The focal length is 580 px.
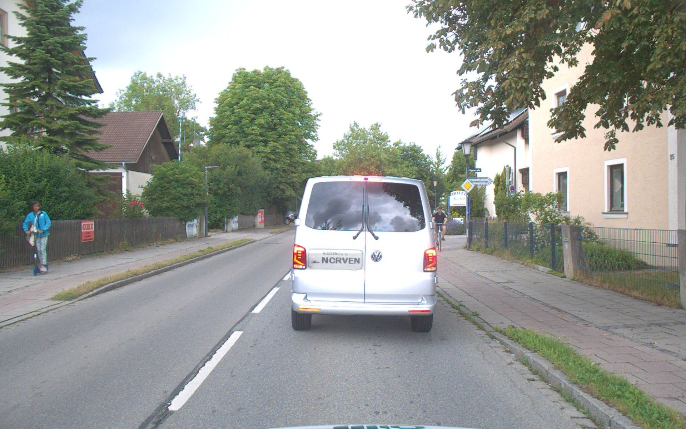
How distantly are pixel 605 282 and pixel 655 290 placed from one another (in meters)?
1.75

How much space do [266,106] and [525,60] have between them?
153 feet

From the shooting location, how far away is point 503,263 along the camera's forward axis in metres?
16.6

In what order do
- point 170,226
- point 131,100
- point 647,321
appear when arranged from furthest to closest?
point 131,100
point 170,226
point 647,321

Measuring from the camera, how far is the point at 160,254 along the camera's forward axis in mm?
19482

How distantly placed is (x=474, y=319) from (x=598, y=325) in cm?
167

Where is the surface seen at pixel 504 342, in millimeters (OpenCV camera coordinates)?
(1891, 1519, 6983)

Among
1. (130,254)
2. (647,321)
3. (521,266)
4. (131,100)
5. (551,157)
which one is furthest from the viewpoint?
(131,100)

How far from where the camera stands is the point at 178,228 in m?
26.9

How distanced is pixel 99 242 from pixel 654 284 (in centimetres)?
1544

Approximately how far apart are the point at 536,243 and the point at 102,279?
1127 centimetres

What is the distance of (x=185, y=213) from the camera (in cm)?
2712

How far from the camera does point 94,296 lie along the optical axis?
10.5 metres

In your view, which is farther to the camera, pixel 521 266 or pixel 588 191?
pixel 588 191

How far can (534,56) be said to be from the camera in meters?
7.15

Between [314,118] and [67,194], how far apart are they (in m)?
41.5

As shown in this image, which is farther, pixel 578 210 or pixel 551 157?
pixel 551 157

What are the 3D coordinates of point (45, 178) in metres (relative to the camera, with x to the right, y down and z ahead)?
(-8.61, -0.88, 16.37)

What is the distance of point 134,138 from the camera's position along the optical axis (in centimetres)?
4331

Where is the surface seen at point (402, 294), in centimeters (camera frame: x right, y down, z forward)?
(64, 94, 680)

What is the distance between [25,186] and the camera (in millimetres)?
16007

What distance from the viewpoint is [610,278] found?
1114 centimetres

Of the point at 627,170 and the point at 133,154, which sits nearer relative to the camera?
the point at 627,170
